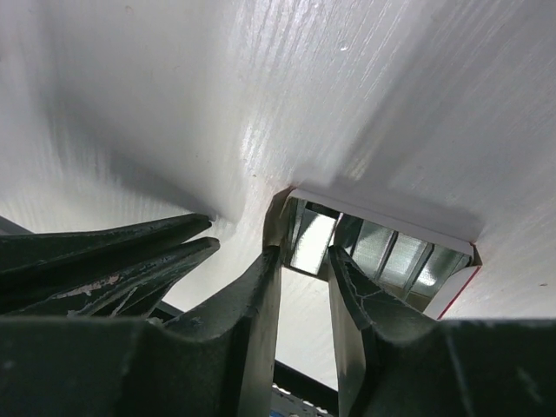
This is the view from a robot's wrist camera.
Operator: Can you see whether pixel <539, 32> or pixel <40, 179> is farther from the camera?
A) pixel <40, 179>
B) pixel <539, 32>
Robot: A
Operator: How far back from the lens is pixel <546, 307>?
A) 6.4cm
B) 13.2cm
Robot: B
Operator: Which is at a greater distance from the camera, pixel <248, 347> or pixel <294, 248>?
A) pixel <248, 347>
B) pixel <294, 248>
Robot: B
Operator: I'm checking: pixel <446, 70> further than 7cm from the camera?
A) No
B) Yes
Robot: B
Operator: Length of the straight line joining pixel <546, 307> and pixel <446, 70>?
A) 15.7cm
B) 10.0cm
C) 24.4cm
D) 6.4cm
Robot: B
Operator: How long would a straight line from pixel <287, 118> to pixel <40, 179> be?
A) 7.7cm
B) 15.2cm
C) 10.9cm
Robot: B
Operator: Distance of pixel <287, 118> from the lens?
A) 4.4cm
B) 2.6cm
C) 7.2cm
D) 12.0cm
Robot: D
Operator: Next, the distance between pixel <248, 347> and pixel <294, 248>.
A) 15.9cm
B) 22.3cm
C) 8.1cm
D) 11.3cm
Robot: C
